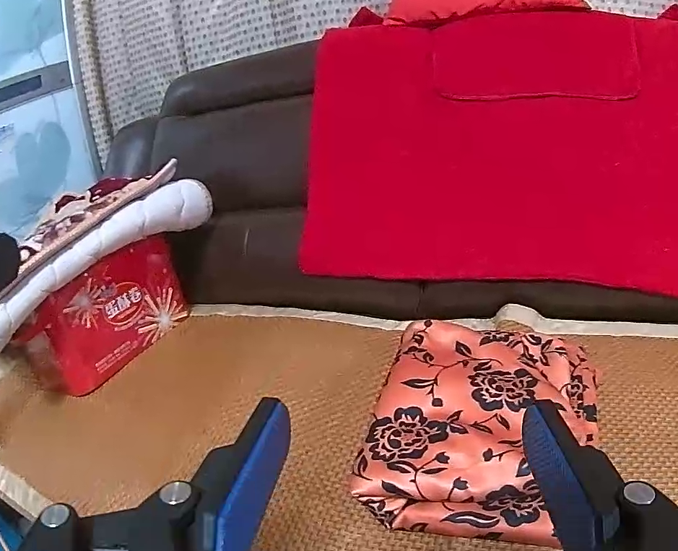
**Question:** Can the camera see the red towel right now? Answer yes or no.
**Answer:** yes

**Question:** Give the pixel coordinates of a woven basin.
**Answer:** not visible

